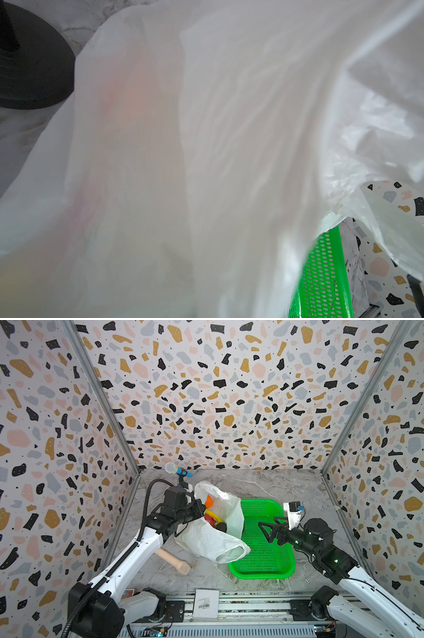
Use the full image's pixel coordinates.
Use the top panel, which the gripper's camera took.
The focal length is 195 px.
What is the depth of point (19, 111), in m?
0.22
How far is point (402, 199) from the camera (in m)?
0.63
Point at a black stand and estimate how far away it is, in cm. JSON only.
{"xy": [12, 61], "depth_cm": 21.1}
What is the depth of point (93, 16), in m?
0.29
